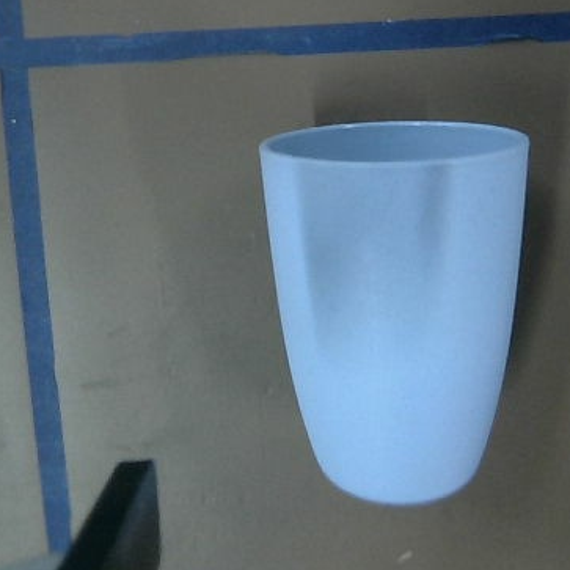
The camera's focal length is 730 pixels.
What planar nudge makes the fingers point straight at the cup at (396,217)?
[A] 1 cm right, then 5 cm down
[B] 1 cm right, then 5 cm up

[B]

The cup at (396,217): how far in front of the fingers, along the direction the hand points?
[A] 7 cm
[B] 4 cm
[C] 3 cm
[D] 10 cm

[C]

